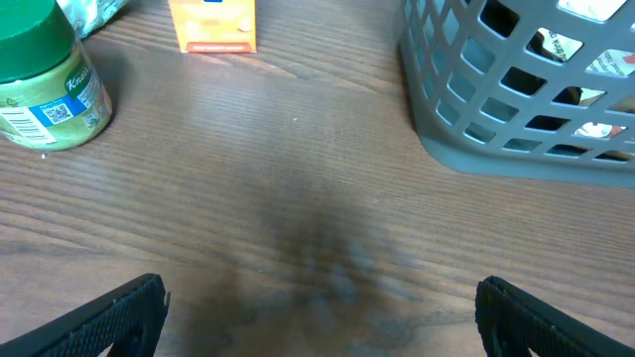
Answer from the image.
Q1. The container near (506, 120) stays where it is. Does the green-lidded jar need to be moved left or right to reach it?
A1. right

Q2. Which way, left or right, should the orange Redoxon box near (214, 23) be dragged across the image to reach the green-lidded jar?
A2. left

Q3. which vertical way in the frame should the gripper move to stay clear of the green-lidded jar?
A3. down

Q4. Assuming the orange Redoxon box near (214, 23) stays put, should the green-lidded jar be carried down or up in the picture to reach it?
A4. up

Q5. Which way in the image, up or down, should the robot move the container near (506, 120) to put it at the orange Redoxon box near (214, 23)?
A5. up

